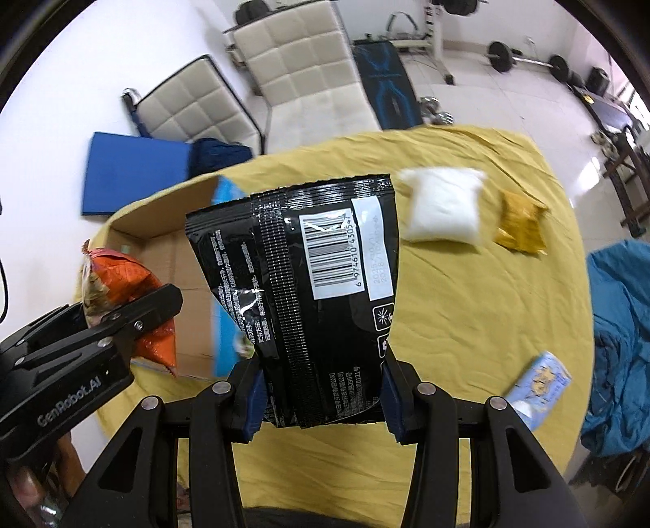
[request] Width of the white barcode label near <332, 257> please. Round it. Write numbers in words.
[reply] Two centimetres.
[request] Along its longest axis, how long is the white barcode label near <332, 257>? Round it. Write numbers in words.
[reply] Three centimetres.
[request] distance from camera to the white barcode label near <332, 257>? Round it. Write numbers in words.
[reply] Eight centimetres.
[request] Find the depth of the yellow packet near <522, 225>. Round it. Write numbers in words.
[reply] Twenty-four centimetres.
